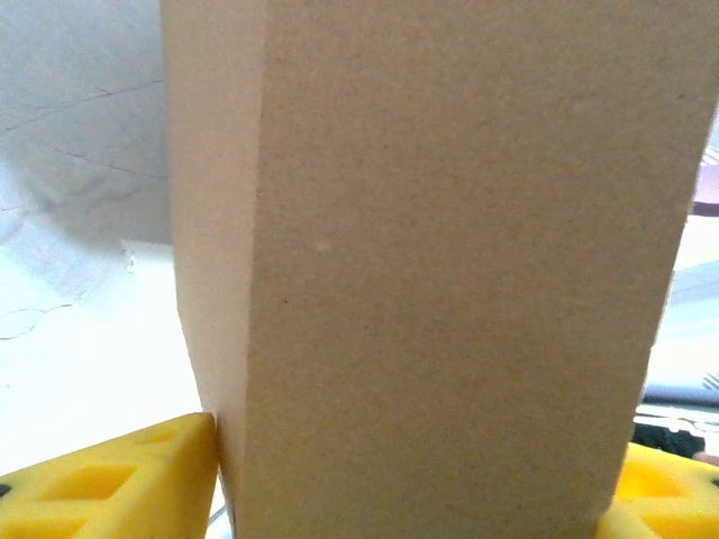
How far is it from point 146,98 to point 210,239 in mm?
214

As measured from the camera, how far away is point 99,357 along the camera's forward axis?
0.739 feet

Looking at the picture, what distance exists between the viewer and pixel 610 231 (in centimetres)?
4.9

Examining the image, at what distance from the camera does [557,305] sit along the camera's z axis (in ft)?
0.167

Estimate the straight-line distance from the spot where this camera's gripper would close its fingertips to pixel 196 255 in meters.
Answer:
0.057

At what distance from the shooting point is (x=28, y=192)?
204 millimetres

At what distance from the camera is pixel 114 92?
0.778ft

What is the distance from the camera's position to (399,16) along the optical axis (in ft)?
0.140

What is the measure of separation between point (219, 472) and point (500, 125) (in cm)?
7.9

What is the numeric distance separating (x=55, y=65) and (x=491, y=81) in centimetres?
24.8

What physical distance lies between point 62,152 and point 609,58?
0.244 m

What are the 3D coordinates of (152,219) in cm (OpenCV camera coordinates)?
(-11.5, -2.9, 25.1)

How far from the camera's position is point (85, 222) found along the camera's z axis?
22.3cm

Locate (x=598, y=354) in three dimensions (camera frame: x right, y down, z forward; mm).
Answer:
(29, 10, 53)

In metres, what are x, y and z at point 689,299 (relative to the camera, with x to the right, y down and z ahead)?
(0.273, 0.023, 0.354)

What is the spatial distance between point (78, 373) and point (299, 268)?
21.8 cm

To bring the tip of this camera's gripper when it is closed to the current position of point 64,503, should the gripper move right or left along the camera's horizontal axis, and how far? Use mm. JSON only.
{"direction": "left", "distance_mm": 40}

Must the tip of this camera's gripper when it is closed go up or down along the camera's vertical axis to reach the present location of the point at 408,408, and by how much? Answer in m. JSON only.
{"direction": "up", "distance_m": 0.018}

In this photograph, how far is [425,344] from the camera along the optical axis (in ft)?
0.170

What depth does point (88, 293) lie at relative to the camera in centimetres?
22.2

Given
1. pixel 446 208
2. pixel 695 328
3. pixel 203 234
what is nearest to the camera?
pixel 446 208

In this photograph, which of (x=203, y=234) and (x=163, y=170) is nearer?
(x=203, y=234)

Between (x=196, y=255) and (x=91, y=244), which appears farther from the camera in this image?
(x=91, y=244)

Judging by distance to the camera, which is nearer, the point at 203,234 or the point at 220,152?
the point at 220,152

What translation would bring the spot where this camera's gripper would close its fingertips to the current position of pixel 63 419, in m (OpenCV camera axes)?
(-0.141, 0.037, 0.118)

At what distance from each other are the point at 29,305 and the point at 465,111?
0.227m

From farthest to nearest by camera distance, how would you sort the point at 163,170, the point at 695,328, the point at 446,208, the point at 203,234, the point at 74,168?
1. the point at 695,328
2. the point at 163,170
3. the point at 74,168
4. the point at 203,234
5. the point at 446,208
